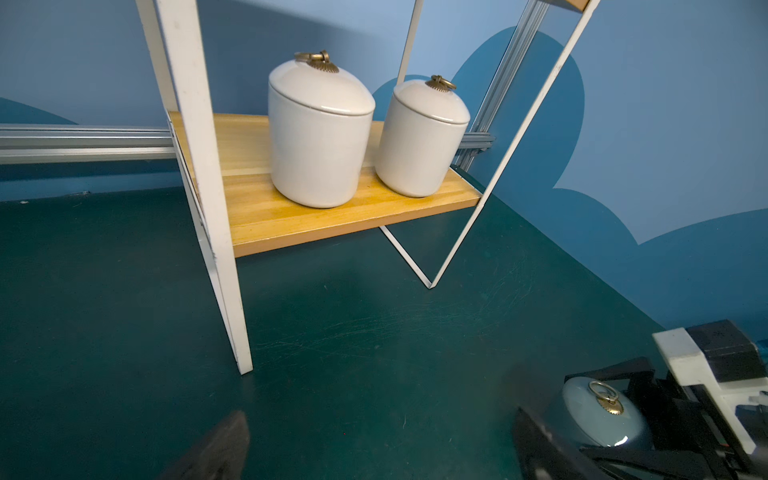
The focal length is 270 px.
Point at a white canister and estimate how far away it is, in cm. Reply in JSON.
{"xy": [321, 102], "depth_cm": 16.7}
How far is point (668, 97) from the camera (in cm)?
50.0
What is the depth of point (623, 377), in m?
0.289
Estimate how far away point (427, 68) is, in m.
0.589
